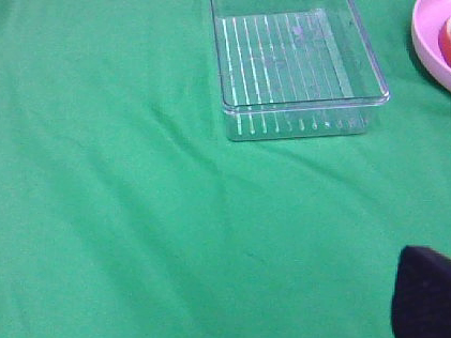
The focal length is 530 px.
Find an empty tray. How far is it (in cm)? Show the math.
Location: (296, 49)
Edge pixels: (217, 61), (367, 42)
Size in the image = √((367 - 217)² + (61 - 42)²) = 151 px
Real size ≈ 14.0 cm
Depth = focal length · real size / size in the image = 530 · 14.0 / 151 = 49.1 cm
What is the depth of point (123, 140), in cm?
46.1
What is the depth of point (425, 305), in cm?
10.8
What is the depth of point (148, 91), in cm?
49.9
